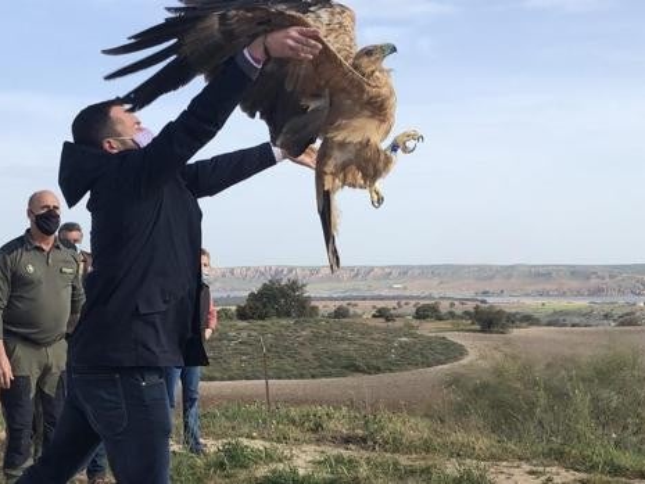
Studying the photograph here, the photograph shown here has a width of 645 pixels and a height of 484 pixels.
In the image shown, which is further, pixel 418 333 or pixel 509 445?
pixel 418 333

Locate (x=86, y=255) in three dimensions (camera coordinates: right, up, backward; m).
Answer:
(-1.91, -0.11, -7.31)

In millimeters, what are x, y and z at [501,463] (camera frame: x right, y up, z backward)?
(1420, -1763, -7297)

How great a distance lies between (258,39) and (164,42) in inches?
22.1

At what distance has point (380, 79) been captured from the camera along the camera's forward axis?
364cm

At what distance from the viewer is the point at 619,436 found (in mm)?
10629

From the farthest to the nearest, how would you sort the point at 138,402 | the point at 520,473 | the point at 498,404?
the point at 498,404 → the point at 520,473 → the point at 138,402

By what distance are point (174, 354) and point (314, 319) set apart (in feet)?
89.0

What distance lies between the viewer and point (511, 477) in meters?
6.76

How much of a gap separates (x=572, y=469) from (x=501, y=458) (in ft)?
1.85

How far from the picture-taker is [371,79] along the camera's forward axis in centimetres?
364

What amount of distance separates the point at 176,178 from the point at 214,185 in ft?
1.32

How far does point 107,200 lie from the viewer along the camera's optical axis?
10.3 feet

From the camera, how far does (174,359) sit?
10.3 ft

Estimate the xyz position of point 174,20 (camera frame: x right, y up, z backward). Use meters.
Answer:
(-0.56, 0.84, -3.40)

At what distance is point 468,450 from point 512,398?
17.5 feet

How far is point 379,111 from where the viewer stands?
3.69 m

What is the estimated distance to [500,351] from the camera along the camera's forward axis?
724 inches

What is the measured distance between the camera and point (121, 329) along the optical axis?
121 inches

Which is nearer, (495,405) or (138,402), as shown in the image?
(138,402)

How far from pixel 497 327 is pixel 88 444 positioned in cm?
2980

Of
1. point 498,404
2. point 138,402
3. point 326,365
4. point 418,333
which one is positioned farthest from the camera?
point 418,333

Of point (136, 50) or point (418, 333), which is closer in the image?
point (136, 50)
